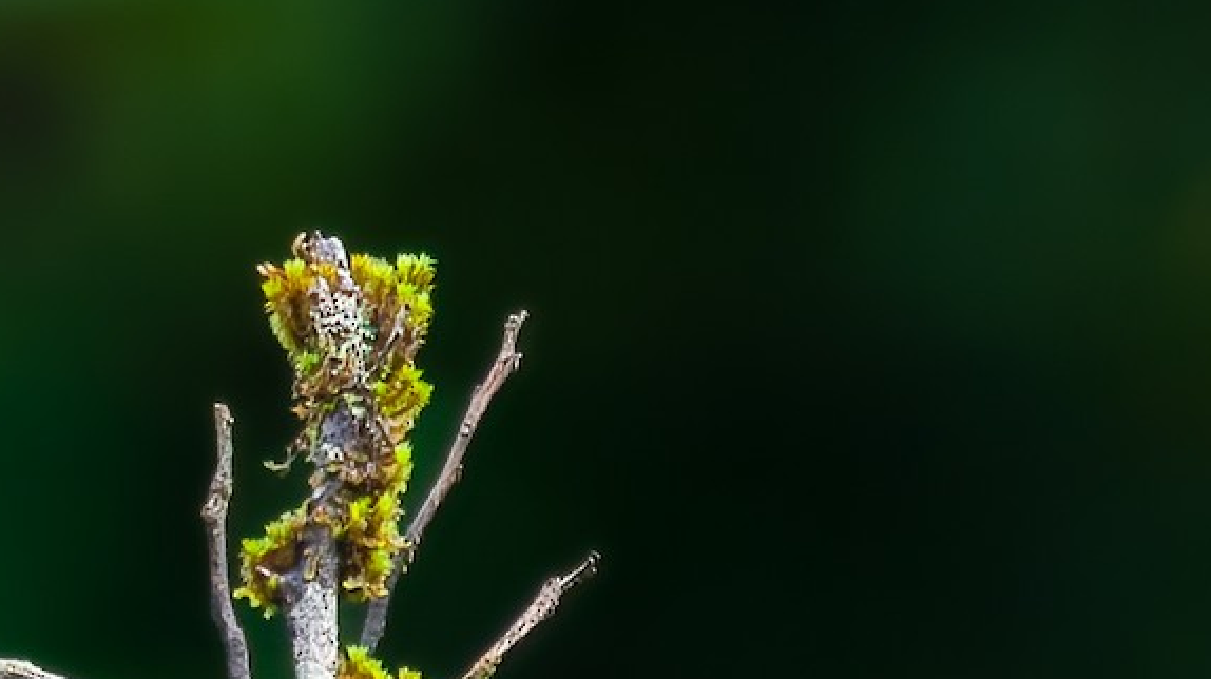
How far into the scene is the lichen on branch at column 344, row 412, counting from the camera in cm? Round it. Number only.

72

